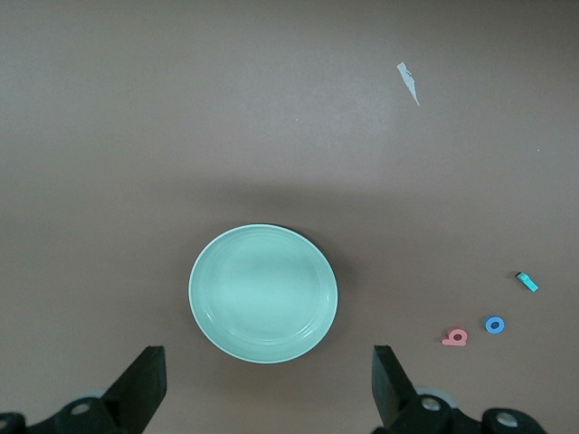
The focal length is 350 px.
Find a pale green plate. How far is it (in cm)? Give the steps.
Pixel: (264, 288)
Opposite edges: (189, 293), (336, 293)
Apparent size = 336 − 189 = 147 px
Physical size ≈ 19.6 cm
Distance = focal length × physical size ÷ apparent size = 350 × 19.6 ÷ 147 = 46.7 cm
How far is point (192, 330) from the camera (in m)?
0.51
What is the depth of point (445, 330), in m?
0.48
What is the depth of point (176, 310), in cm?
50.3
